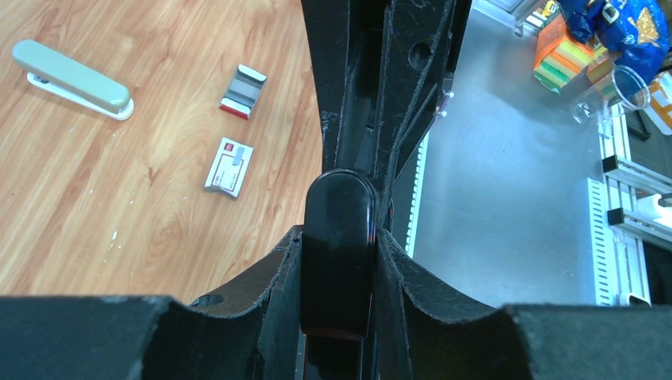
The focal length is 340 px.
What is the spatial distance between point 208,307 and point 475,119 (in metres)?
0.590

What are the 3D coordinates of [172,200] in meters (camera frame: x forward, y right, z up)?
(0.384, -0.191, -0.009)

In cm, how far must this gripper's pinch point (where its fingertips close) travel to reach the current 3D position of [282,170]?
30.3

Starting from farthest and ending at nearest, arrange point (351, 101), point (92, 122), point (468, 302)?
point (92, 122) > point (351, 101) > point (468, 302)

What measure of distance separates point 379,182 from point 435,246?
36.1cm

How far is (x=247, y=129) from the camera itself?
440mm

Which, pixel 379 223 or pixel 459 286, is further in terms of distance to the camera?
pixel 459 286

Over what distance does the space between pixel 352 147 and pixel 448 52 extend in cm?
6.1

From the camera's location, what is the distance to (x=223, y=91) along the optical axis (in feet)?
1.461

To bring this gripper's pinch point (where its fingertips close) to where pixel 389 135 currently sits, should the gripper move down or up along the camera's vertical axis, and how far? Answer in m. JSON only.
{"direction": "up", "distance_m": 0.041}

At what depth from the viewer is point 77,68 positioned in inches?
13.79

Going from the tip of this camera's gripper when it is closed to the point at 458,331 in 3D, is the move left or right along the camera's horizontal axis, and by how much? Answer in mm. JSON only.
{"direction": "right", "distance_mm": 16}

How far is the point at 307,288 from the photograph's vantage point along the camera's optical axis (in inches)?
4.91

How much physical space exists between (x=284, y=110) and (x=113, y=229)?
0.246m

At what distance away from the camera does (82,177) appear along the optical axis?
1.185 ft

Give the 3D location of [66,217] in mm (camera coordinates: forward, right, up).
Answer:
(346, -282, -25)

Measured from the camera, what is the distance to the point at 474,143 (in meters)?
0.563

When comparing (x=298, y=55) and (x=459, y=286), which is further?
(x=298, y=55)

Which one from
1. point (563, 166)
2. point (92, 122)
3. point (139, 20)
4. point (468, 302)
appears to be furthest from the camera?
point (563, 166)

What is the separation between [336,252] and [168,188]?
32.9 cm

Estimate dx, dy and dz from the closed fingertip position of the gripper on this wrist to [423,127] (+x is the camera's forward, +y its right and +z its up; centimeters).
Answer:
(3.3, 4.5, 5.3)

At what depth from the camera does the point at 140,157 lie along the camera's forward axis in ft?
1.270

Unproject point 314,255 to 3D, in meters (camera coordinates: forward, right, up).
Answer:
(0.124, -0.010, -0.023)

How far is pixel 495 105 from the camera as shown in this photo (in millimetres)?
608

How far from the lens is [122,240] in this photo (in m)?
0.356

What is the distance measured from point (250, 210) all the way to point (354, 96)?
296 mm

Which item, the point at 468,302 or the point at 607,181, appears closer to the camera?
the point at 468,302
